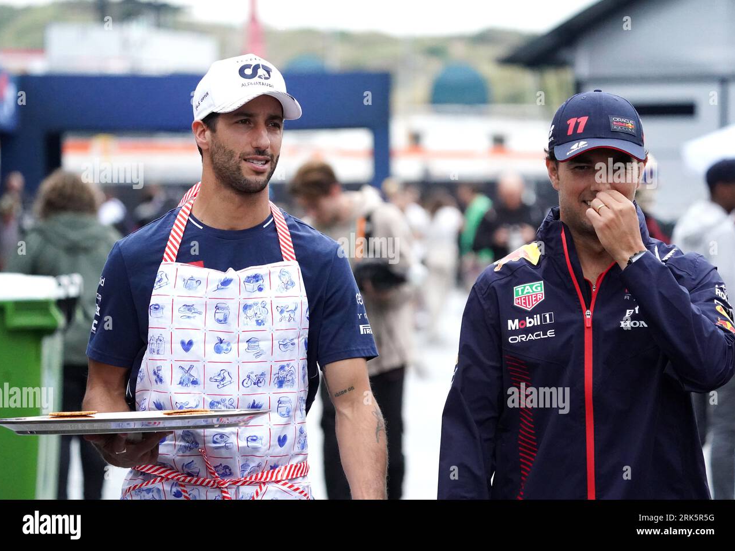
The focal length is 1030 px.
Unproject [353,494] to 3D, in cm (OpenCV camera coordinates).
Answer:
(-4, 57, 270)

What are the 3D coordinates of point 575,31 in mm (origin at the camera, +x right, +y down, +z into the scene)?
(2210, -2592, 10975)

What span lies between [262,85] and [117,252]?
601mm

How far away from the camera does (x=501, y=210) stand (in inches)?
474

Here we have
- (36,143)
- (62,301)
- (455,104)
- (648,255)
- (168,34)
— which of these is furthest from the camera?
(455,104)

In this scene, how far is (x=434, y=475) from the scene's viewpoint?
676 centimetres

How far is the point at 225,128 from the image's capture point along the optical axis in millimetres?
2752

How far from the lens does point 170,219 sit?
2866 millimetres

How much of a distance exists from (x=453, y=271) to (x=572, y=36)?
19.2ft

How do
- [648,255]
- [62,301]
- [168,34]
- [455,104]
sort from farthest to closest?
1. [455,104]
2. [168,34]
3. [62,301]
4. [648,255]

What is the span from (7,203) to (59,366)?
895 cm

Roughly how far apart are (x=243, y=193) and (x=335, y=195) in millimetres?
3139

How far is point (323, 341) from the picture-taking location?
279cm

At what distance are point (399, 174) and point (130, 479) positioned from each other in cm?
2702

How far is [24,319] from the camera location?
15.0 feet

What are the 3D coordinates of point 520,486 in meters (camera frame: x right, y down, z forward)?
(0.40, 0.55, 2.68)

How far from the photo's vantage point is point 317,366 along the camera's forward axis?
2981 millimetres

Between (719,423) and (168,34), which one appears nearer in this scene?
(719,423)

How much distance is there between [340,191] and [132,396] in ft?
10.7

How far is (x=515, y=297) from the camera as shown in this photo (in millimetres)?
2720

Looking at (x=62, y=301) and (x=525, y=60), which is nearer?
(x=62, y=301)

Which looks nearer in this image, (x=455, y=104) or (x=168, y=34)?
(x=168, y=34)

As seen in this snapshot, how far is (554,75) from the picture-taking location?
52.5ft
